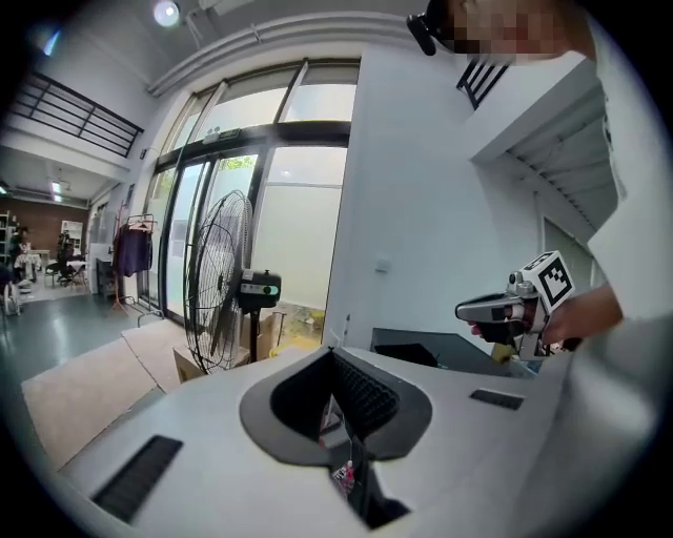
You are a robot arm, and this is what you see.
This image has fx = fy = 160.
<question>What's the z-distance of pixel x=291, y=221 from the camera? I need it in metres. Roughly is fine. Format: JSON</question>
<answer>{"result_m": 1.5}</answer>
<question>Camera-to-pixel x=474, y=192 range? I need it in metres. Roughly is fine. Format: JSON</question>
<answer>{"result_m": 1.1}</answer>
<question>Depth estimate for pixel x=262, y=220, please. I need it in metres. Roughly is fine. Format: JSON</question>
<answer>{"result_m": 1.5}</answer>
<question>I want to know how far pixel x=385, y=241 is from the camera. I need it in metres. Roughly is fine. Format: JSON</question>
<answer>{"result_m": 1.2}</answer>
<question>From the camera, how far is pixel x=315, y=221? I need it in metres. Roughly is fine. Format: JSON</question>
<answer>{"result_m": 1.5}</answer>
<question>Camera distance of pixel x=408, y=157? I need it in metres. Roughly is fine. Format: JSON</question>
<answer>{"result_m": 1.1}</answer>
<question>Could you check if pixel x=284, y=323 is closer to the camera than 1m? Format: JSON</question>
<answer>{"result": false}</answer>
